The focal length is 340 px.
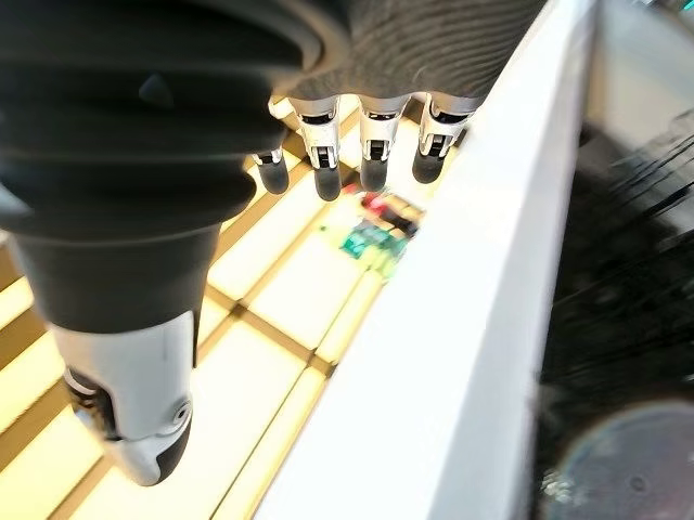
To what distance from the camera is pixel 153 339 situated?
6.6 cm

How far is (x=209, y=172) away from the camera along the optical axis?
0.201ft

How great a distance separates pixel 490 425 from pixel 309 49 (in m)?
0.215

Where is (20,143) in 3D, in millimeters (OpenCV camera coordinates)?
(-43, -18, 47)

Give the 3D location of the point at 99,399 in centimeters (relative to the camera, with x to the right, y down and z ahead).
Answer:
(-4.6, 2.4, 6.8)

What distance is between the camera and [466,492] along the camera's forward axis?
18.0 cm

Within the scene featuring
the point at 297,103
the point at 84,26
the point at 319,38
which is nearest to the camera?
the point at 84,26

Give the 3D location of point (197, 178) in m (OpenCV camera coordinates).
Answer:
(-0.023, -0.017, 0.060)

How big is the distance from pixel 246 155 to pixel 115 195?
0.024 m

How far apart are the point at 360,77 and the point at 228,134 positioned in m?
0.042

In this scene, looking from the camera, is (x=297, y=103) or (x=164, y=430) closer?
(x=164, y=430)

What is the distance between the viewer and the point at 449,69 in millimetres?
83

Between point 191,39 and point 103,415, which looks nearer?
point 191,39

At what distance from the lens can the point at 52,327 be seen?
0.063 m

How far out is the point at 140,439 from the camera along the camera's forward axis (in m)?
0.074

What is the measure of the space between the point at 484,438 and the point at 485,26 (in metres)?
0.200

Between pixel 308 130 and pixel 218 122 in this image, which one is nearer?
pixel 218 122

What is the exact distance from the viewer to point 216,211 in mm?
63

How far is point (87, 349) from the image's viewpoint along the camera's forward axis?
63 mm

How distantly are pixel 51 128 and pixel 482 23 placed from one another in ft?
0.266

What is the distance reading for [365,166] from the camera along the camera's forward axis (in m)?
0.174

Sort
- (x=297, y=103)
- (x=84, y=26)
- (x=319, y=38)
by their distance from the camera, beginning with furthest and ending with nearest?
1. (x=297, y=103)
2. (x=319, y=38)
3. (x=84, y=26)

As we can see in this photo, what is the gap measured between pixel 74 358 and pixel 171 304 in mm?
20
